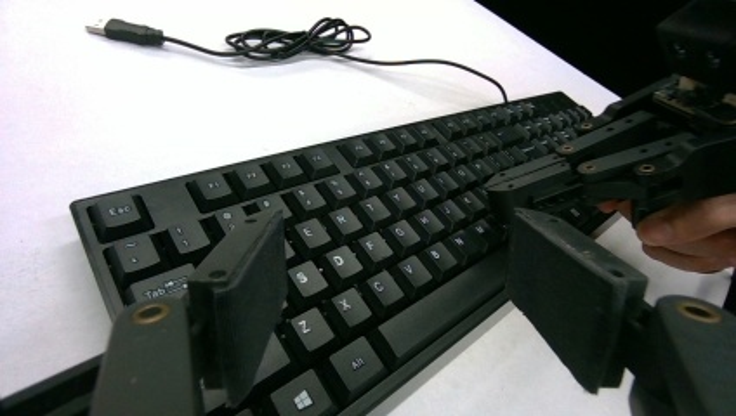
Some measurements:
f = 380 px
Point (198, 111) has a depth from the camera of 24 cm.
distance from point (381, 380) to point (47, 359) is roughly 12 cm
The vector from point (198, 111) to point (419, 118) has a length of 17 cm.
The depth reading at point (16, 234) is 15 cm.
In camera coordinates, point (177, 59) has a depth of 27 cm.
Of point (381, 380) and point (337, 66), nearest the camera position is point (381, 380).
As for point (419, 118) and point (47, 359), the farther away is point (419, 118).
